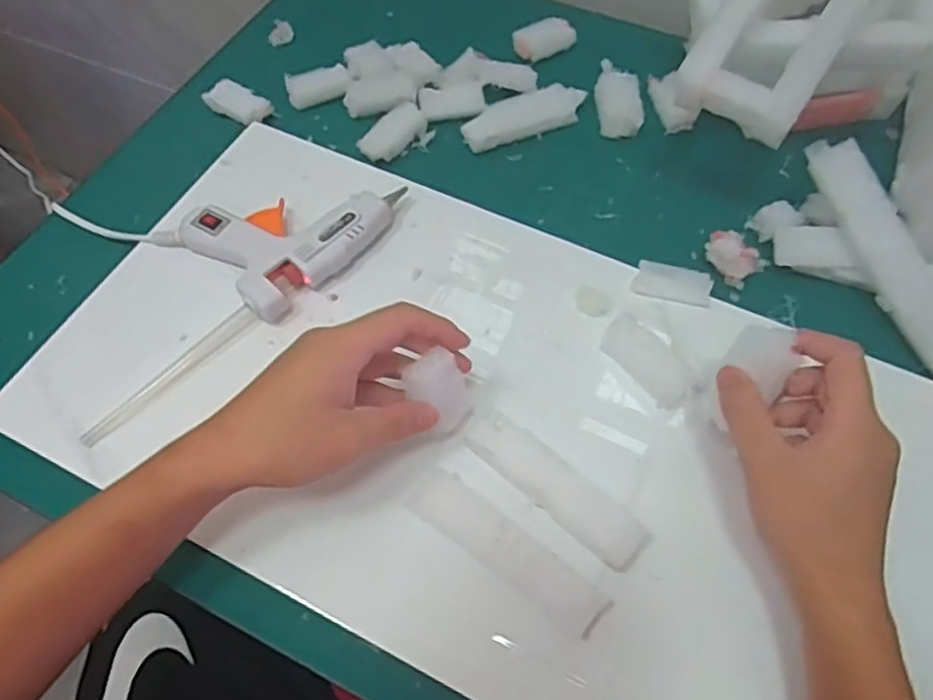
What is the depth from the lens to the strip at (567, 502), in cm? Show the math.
Opposite edges: (471, 419), (635, 558)
Physical size across the view ≈ 12.6 cm
Size in the image = sqrt((635 - 471)^2 + (558 - 419)^2) = 215 px
Focal length ≈ 690 px
Depth = focal length * physical size / size in the image = 690 * 12.6 / 215 = 40.4 cm
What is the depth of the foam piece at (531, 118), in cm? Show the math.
Opposite edges: (461, 133), (587, 93)
Physical size across the view ≈ 10.9 cm
Size in the image = sqrt((587 - 461)^2 + (133 - 93)^2) = 132 px
Depth = focal length * physical size / size in the image = 690 * 10.9 / 132 = 57.0 cm
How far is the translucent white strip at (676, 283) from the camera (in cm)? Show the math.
Opposite edges: (635, 275), (711, 291)
Physical size across the view ≈ 5.4 cm
Size in the image = sqrt((711 - 635)^2 + (291 - 275)^2) = 78 px
Depth = focal length * physical size / size in the image = 690 * 5.4 / 78 = 47.8 cm
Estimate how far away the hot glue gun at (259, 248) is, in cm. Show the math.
Opposite edges: (147, 240), (393, 217)
Physical size across the view ≈ 17.9 cm
Size in the image = sqrt((393 - 147)^2 + (240 - 217)^2) = 247 px
Depth = focal length * physical size / size in the image = 690 * 17.9 / 247 = 50.0 cm
